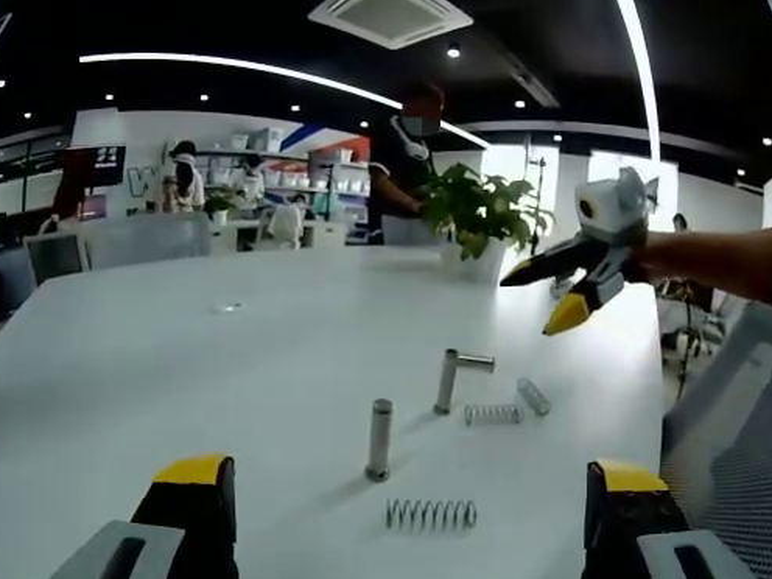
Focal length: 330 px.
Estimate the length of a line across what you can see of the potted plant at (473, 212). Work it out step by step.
Physical span ≈ 27.7 cm
Endpoints: (436, 177), (508, 244)
Span in pixels = √((508 - 436)² + (244 - 177)²) = 98 px
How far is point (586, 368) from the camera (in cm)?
40.6
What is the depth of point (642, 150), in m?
3.656
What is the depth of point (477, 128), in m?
5.168
